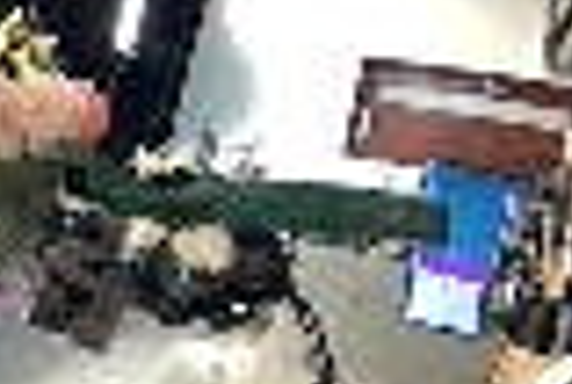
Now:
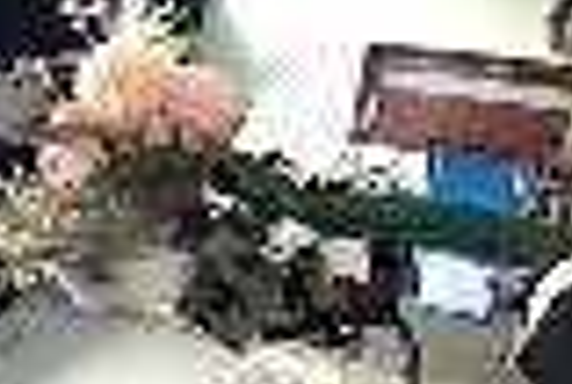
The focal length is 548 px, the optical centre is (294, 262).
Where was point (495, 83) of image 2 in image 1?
[491, 100]
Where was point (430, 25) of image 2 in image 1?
[427, 40]
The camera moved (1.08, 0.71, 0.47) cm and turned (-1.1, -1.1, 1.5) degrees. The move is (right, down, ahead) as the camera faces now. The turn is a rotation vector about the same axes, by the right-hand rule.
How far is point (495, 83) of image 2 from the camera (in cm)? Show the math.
Same point in image 1: (491, 100)
Lens distortion: too large to triangulate
Depth ≈ 405.4 cm
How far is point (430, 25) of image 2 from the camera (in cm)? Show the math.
Same point in image 1: (427, 40)
Lens distortion: too large to triangulate
Depth ≈ 427.9 cm
